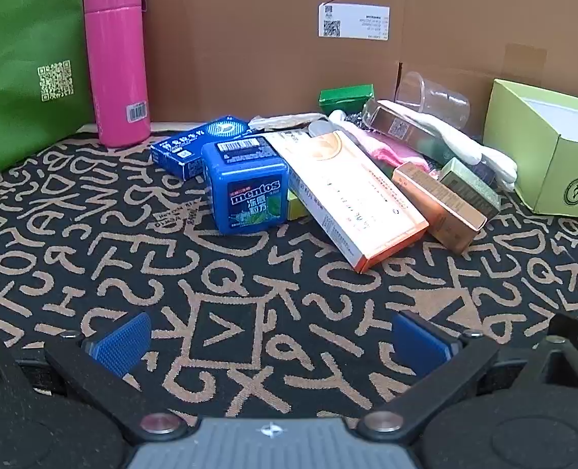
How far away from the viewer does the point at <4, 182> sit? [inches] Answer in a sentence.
The point at <4, 182> sits 12.7in from the camera.

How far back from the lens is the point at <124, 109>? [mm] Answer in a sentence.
Along the camera's viewing axis, the point at <124, 109> is 367mm out.

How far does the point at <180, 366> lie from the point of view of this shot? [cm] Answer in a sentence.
Looking through the camera, the point at <180, 366> is about 19.2cm away.

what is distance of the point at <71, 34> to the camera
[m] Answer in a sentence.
The point at <71, 34> lies at roughly 0.331m from the camera.

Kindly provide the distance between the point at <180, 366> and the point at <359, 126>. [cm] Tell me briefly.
Straight-line distance, the point at <180, 366> to the point at <359, 126>: 27.6cm.

